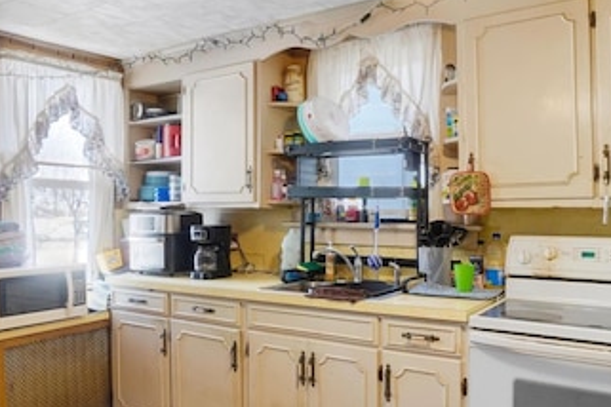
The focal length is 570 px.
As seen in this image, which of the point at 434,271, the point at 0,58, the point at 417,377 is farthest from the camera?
the point at 0,58

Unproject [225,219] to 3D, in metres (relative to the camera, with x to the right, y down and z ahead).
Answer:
(-0.52, 0.11, 3.66)

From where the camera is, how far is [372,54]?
2.99 m

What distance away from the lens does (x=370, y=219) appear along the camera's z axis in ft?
9.93

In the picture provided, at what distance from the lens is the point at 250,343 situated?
9.01 ft

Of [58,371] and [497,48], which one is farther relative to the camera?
[58,371]

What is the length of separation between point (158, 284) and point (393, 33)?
1.82 m

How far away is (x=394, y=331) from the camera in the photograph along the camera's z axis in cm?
232

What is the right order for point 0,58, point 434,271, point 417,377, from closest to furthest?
1. point 417,377
2. point 434,271
3. point 0,58

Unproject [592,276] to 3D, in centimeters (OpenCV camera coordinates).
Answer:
(117, 30, 235)

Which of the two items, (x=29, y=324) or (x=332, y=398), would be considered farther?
(x=29, y=324)

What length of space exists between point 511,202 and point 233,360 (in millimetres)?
1500

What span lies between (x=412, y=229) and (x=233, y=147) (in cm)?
110

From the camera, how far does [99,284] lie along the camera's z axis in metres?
3.56

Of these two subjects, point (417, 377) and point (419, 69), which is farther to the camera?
point (419, 69)

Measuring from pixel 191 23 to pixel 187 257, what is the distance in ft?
4.47

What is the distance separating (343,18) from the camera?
114 inches

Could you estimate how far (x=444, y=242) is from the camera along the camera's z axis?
2627mm

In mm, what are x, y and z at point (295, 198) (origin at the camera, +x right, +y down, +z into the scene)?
(-55, -24, 3067)

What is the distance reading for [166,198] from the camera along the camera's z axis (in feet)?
12.3

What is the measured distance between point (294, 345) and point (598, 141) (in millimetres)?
1527

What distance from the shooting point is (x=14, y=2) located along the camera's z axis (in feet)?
8.95

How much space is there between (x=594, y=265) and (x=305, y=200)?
1.42 m
